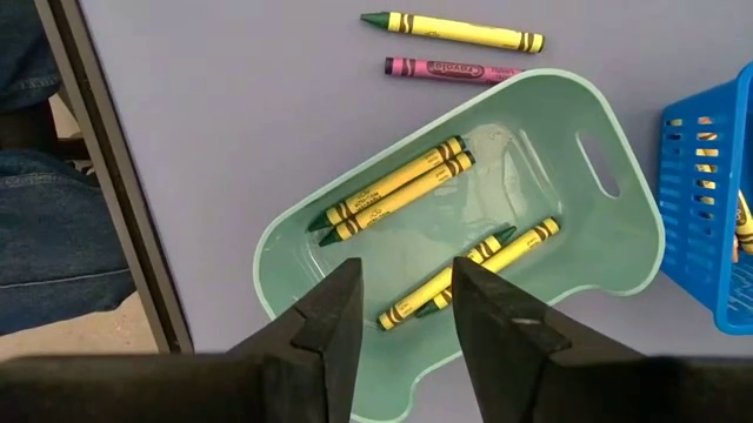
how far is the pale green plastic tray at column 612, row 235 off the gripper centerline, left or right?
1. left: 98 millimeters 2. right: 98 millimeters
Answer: 2. right: 98 millimeters
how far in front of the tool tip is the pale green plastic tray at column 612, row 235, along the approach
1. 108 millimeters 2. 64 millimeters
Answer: 2. 64 millimeters
